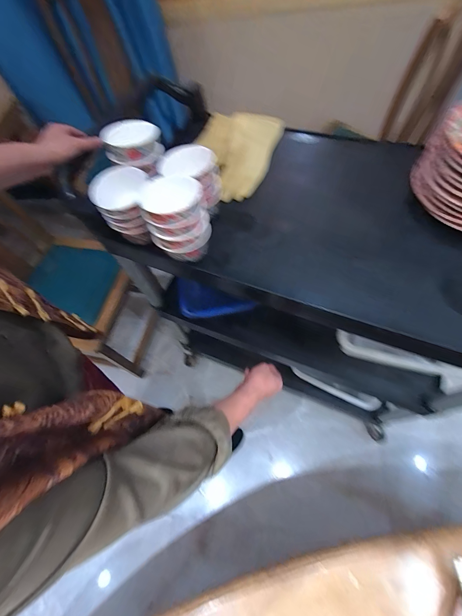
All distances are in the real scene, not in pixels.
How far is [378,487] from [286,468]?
1.066 feet

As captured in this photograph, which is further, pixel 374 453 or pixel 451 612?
pixel 374 453

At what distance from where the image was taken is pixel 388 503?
37.75 inches

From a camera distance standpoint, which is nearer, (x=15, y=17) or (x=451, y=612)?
(x=451, y=612)

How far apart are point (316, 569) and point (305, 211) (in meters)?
0.63

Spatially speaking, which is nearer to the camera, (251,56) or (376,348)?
(376,348)

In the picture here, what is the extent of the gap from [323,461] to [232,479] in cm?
35.7

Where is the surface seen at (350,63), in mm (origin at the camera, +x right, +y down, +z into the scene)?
(477, -978, 1107)

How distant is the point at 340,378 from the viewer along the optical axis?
747mm

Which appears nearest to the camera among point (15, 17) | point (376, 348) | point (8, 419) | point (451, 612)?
point (8, 419)

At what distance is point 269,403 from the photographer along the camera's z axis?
47.80 inches

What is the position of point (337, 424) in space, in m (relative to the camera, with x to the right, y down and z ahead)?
(0.442, 0.484, 1.148)

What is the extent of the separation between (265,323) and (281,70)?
3.735 ft

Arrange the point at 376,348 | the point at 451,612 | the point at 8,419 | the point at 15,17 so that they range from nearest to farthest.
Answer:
the point at 8,419
the point at 451,612
the point at 376,348
the point at 15,17

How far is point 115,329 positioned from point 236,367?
2.297ft

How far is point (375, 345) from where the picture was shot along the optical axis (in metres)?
0.68

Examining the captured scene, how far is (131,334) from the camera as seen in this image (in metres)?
1.40

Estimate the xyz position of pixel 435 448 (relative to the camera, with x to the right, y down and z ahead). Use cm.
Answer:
(78.5, 54.1, 106.5)

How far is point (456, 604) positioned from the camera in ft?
1.19

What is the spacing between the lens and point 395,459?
1068 millimetres

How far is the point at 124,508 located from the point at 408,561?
0.43 meters

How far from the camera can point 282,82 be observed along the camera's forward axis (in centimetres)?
123.5

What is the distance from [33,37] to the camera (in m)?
1.07
